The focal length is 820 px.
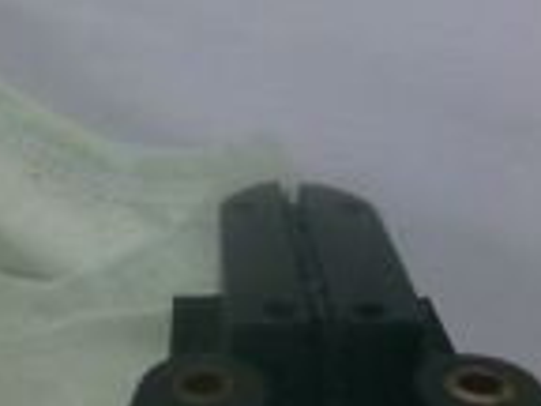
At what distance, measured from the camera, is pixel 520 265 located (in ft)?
0.535

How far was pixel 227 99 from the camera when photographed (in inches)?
7.80

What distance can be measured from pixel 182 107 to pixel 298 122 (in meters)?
0.029

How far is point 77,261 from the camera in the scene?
15.7 cm

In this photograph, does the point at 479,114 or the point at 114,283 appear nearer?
the point at 114,283

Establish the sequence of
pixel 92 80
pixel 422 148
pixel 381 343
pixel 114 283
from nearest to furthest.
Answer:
pixel 381 343
pixel 114 283
pixel 422 148
pixel 92 80

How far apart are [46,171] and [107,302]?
0.035 m

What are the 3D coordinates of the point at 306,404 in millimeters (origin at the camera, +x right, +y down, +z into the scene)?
(3, 19, 79)

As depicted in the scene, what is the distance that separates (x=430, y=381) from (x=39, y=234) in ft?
0.353

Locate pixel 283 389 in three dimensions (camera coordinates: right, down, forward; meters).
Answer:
(0.001, 0.018, 0.078)

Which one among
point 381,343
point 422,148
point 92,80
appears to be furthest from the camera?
point 92,80

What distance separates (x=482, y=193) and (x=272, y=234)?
93mm

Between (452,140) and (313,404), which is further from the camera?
(452,140)

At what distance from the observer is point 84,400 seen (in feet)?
0.432

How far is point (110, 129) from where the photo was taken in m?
0.196

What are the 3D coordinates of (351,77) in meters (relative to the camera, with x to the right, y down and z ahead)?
(0.019, -0.030, 0.199)

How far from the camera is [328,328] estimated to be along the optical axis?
7.9cm

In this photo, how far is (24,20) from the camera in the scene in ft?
0.738

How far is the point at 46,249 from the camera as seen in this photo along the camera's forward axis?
159 millimetres

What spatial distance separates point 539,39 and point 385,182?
2.25 inches

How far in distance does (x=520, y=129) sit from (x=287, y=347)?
0.123 meters

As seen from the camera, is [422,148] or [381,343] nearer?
[381,343]

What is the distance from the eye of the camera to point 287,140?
0.620 ft
